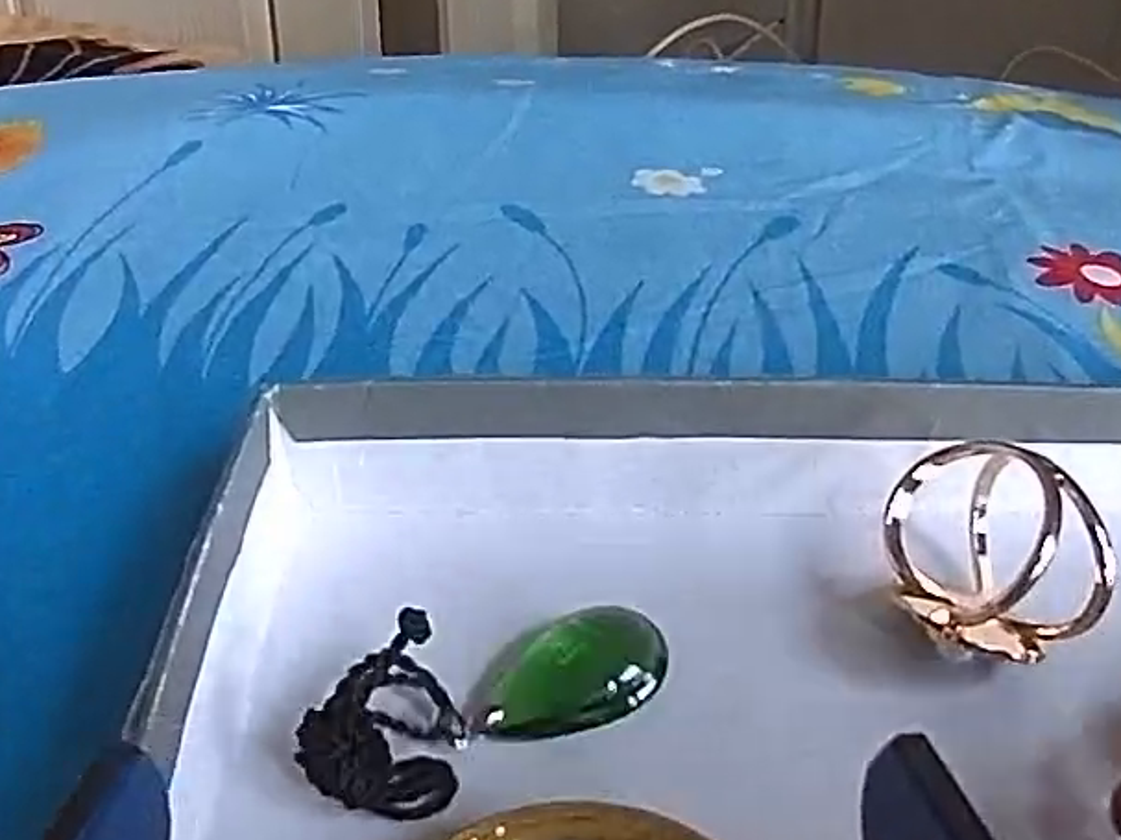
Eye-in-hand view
Estimate how far from the lens the green pendant is.
(a) 7 in
(b) 12 in
(a) 7 in
